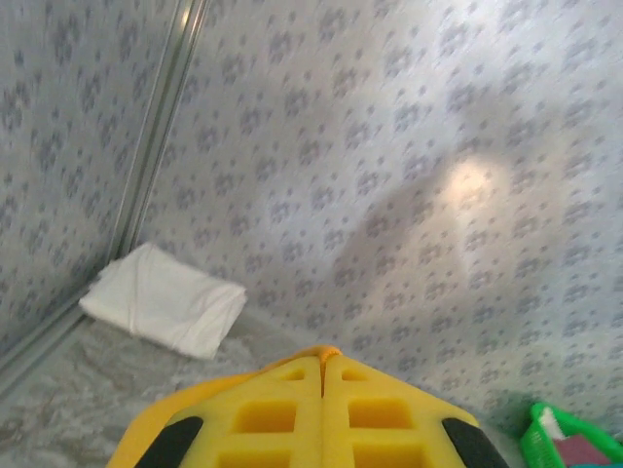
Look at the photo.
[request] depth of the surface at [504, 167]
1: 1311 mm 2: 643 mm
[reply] 2: 643 mm
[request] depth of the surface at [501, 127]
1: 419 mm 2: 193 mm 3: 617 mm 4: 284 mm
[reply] 3: 617 mm
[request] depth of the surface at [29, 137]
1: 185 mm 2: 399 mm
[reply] 2: 399 mm
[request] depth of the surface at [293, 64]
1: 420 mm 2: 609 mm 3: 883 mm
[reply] 2: 609 mm
